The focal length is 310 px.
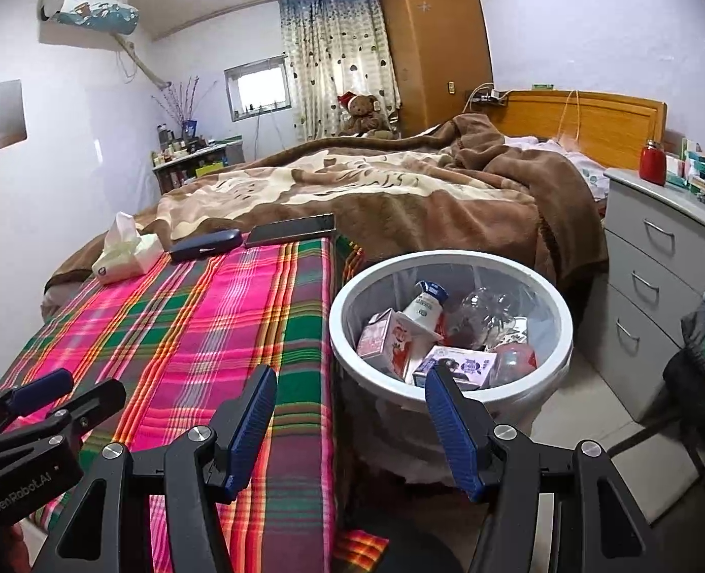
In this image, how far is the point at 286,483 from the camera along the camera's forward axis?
16.3 centimetres

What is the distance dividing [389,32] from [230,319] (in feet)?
9.288

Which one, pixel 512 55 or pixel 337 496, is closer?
pixel 337 496

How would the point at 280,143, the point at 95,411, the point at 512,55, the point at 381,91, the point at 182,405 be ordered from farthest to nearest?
1. the point at 280,143
2. the point at 381,91
3. the point at 512,55
4. the point at 182,405
5. the point at 95,411

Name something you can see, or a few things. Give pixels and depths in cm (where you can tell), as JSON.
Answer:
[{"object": "tissue pack", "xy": [127, 255], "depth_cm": 47.2}, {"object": "pink carton", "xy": [391, 343], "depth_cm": 32.0}, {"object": "plaid cloth", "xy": [233, 313], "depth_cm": 34.0}, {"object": "trash bin", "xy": [350, 308], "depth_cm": 32.8}, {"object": "crumpled clear bottle", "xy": [487, 313]}, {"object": "blue cap", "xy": [432, 290], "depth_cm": 35.4}]

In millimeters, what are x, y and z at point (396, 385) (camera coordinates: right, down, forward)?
(32, 71, 214)

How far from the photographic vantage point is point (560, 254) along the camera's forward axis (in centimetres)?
64.3

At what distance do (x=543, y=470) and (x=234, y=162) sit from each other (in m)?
2.740

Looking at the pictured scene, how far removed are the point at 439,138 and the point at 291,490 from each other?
1.665 meters

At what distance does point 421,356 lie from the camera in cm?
33.9

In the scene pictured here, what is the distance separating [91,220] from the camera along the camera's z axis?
141.2cm

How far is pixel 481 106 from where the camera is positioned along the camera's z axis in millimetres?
1632

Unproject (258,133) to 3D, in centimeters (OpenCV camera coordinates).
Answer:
(-84.9, -139.7, 250.8)

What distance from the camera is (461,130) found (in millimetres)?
1443

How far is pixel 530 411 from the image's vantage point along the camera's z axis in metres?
0.195

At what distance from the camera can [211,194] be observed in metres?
1.250

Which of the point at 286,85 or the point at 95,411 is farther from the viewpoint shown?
the point at 286,85

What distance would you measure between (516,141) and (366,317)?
4.257 feet
